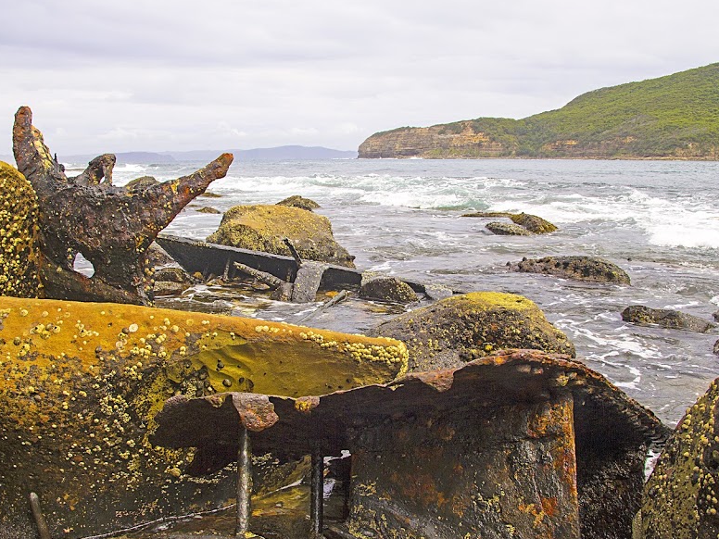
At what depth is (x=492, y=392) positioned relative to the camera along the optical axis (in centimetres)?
204

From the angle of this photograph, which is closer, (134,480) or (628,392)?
(134,480)

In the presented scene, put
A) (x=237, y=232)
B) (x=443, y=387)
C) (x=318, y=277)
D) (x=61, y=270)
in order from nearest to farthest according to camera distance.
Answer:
(x=443, y=387), (x=61, y=270), (x=318, y=277), (x=237, y=232)

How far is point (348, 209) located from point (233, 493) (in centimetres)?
2227

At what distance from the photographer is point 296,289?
7.71 meters

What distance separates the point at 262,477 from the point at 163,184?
177 centimetres

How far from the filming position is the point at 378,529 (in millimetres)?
2211

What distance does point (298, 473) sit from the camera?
3.12 metres

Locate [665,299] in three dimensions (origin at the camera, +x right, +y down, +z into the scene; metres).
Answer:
(4.26, 0.42, 9.10)

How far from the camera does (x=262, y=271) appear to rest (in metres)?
8.57

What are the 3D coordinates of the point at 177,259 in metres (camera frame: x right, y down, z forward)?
(-2.49, -0.13, 8.84)

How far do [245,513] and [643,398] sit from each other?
381 centimetres

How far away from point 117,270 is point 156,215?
1.32 ft

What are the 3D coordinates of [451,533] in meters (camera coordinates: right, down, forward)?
(0.30, 0.86, 2.10)

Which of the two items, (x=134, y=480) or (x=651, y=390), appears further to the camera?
(x=651, y=390)

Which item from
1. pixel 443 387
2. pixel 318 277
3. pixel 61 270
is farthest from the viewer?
pixel 318 277

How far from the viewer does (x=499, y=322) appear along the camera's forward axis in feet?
14.9

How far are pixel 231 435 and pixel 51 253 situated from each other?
174 cm

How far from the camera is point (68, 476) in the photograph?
245cm

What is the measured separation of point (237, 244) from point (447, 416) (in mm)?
7495

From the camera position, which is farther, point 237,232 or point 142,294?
point 237,232

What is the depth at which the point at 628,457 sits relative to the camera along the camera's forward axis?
8.39 ft

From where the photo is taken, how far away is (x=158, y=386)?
2503 mm
